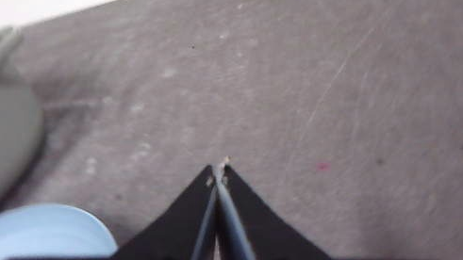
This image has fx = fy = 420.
tool-frame move to the plate at column 13, row 245: left: 151 millimeters / down: 147 millimeters / forward: 140 millimeters
